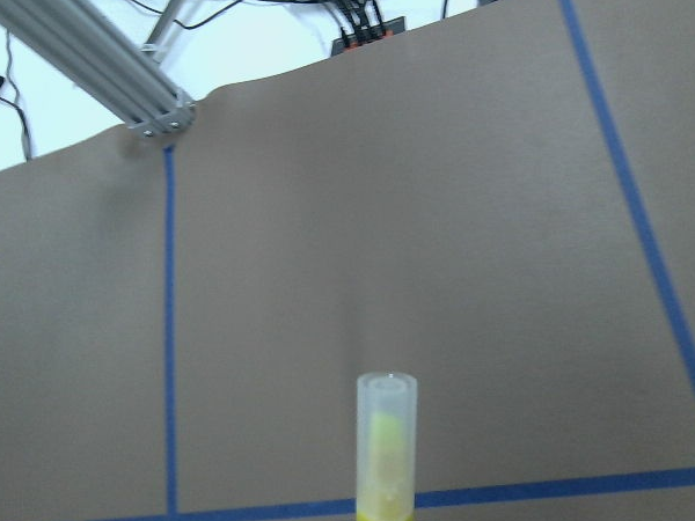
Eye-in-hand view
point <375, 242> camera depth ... 46cm
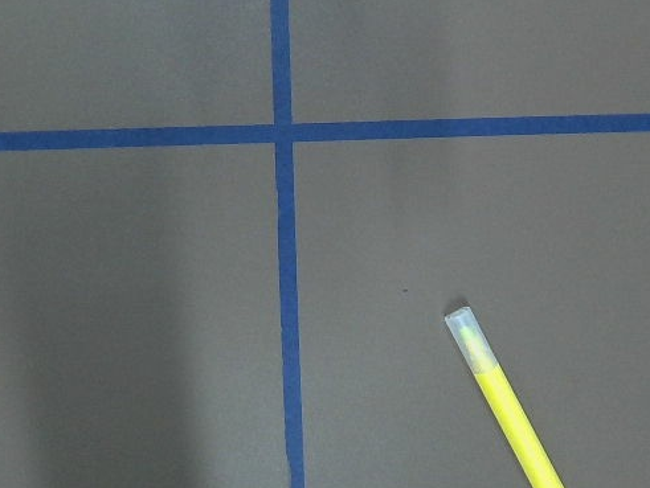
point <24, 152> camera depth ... 33cm
